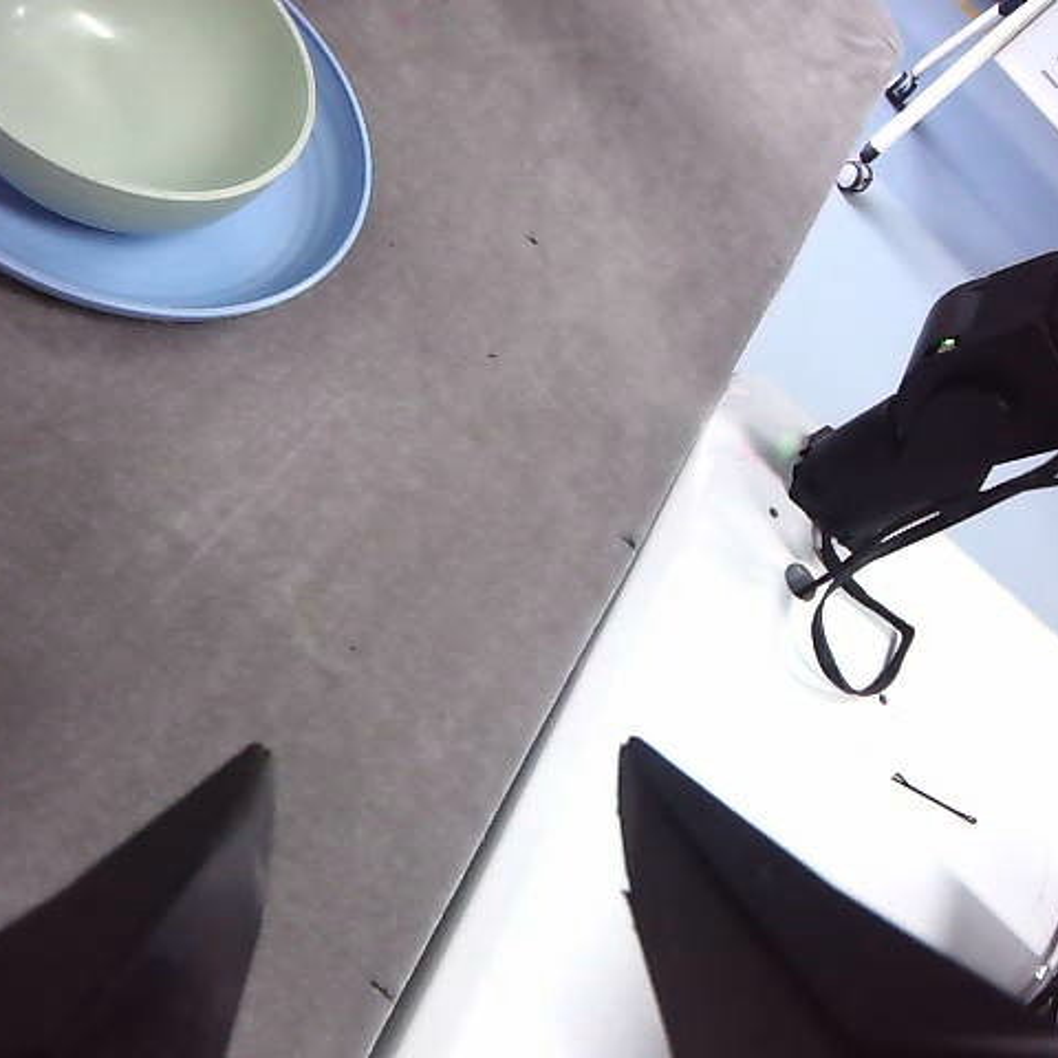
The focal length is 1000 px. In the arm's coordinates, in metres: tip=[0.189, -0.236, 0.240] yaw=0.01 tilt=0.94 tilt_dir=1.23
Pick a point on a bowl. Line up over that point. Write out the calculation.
Bowl: pixel (139, 115)
Spot straight below the gripper: (142, 954)
Error right in the image ≈ -0.048 m
Error up in the image ≈ 0.312 m
Image right, in the arm's axes = (cos(yaw), sin(yaw)) = (cos(0.01), sin(0.01)) = (1.000, 0.010)
Image up, in the arm's axes = (-sin(yaw), cos(yaw)) = (-0.010, 1.000)
Move = error right × image right + error up × image up = -0.048 × (1.000, 0.010) + 0.312 × (-0.010, 1.000) = (-0.051, 0.312) m
Goal = tip + move = (0.189, -0.236) + (-0.051, 0.312) = (0.138, 0.076) m
Length of the move = √((-0.051)² + 0.312²) = 0.316 m
Lined up to begin with (within 0.02 m)? 0.316 ≥ 0.02, so no
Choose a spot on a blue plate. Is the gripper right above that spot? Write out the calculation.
Blue plate: pixel (263, 254)
Spot straight below the gripper: (142, 954)
Error right in the image ≈ 0.008 m
Error up in the image ≈ 0.263 m
Image right, in the arm's axes = (cos(yaw), sin(yaw)) = (cos(0.01), sin(0.01)) = (1.000, 0.010)
Image up, in the arm's axes = (-sin(yaw), cos(yaw)) = (-0.010, 1.000)
Move = error right × image right + error up × image up = 0.008 × (1.000, 0.010) + 0.263 × (-0.010, 1.000) = (0.005, 0.263) m
Goal = tip + move = (0.189, -0.236) + (0.005, 0.263) = (0.194, 0.027) m
Length of the move = √(0.005² + 0.263²) = 0.263 m
Lined up (within 0.02 m)? 0.263 ≥ 0.02, so no
